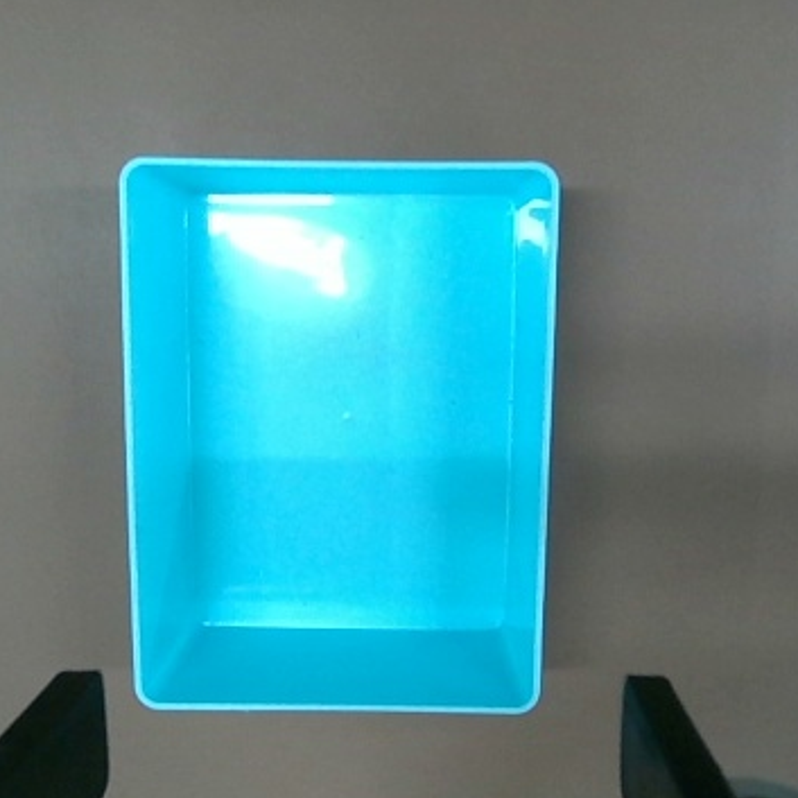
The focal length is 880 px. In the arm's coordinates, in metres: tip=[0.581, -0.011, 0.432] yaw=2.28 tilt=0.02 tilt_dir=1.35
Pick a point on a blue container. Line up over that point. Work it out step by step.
Blue container: at (337, 322)
Spot straight below the gripper: (398, 420)
Offset right in the image: about -0.039 m
Offset up in the image: about 0.068 m
Image right, in the arm's axes = (cos(yaw), sin(yaw)) = (cos(2.28), sin(2.28)) = (-0.651, 0.759)
Image up, in the arm's axes = (-sin(yaw), cos(yaw)) = (-0.759, -0.651)
Move = offset right * image right + offset up * image up = -0.039 * (-0.651, 0.759) + 0.068 * (-0.759, -0.651) = (-0.026, -0.074) m
Goal = tip + move = (0.581, -0.011) + (-0.026, -0.074) = (0.555, -0.085) m
Length of the move = sqrt((-0.026)^2 + (-0.074)^2) = 0.078 m
Lined up already (within 0.02 m)? 0.078 >= 0.02, so no
